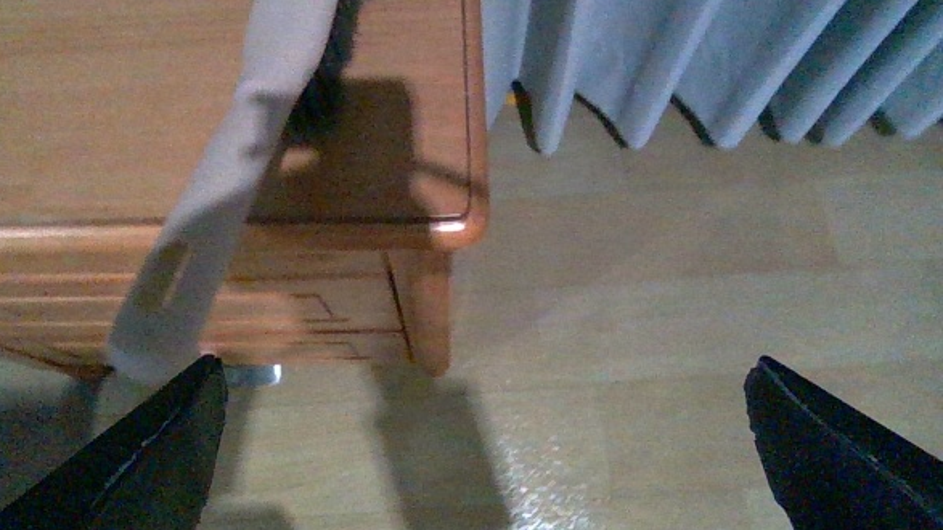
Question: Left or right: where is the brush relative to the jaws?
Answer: left

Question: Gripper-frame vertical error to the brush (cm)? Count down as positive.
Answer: -1.3

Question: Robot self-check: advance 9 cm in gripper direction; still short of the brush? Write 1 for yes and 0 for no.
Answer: 1

